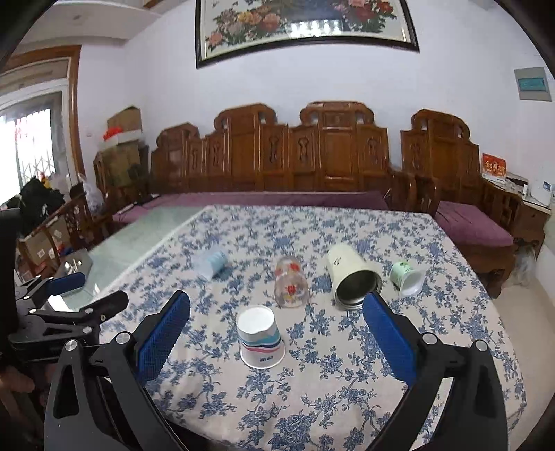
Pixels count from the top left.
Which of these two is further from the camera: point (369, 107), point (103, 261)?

Point (369, 107)

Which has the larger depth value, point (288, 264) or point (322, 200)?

Point (322, 200)

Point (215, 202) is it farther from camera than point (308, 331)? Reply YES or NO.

YES

